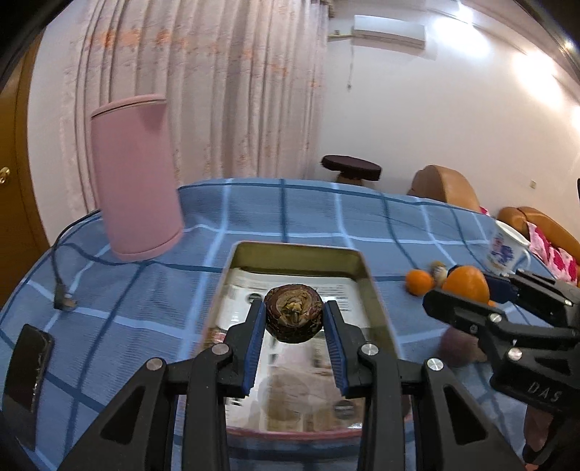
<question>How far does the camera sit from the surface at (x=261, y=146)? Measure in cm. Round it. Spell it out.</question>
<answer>one hundred fifty-four centimetres</answer>
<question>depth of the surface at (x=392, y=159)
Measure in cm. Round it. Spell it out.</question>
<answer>two hundred twenty-four centimetres</answer>
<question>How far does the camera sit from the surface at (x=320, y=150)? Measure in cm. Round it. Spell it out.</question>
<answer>two hundred forty-eight centimetres</answer>
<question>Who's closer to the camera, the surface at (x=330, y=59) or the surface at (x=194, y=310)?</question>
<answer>the surface at (x=194, y=310)</answer>
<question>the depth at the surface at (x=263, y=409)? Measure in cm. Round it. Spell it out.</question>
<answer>fourteen centimetres</answer>
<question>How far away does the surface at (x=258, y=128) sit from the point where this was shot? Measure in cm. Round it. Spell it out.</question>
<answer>one hundred forty-one centimetres</answer>
